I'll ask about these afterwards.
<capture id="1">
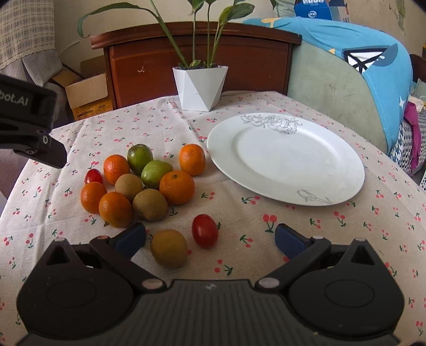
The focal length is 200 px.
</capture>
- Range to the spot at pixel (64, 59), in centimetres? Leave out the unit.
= 50.1
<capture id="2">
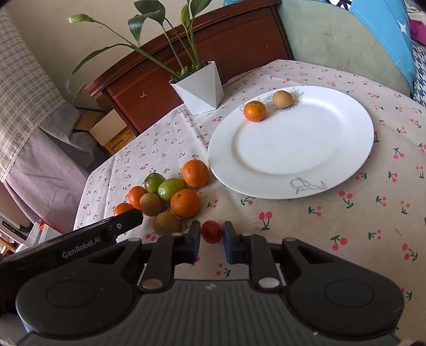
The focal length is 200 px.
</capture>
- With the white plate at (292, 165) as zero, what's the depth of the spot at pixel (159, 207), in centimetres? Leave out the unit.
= 3.8
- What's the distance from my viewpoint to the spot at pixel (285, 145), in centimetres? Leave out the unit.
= 20.5
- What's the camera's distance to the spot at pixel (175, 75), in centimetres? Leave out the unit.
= 33.8
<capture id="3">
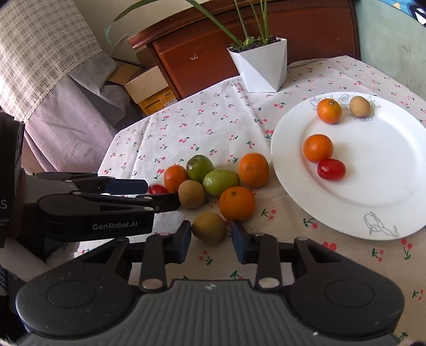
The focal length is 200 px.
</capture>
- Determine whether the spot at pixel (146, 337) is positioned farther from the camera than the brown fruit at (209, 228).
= No.
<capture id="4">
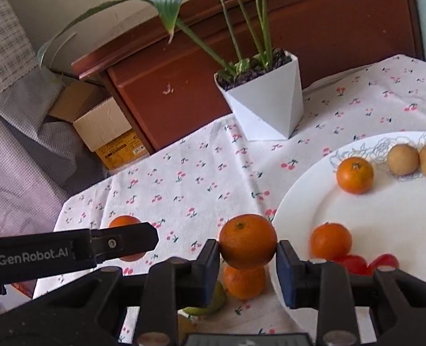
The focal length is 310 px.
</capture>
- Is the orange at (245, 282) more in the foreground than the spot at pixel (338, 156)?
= Yes.
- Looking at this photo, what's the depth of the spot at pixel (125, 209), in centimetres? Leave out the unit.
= 37.3
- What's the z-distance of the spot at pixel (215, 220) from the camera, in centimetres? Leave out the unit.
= 29.5
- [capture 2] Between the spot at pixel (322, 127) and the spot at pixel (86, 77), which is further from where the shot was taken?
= spot at pixel (86, 77)
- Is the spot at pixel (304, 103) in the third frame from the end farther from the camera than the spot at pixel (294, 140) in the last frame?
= No.
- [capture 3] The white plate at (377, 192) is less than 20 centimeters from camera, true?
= Yes.
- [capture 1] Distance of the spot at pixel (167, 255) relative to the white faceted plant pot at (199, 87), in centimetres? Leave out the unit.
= 28.8
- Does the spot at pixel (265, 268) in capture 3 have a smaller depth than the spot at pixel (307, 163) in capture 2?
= Yes.
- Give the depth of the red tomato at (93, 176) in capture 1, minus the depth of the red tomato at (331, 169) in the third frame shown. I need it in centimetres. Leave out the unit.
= 3.6
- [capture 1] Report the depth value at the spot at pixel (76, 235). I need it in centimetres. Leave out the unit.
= 14.0
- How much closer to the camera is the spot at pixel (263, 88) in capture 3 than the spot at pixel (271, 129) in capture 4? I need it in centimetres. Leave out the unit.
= 4.7
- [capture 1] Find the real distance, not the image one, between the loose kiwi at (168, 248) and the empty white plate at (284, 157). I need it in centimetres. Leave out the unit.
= 17.1
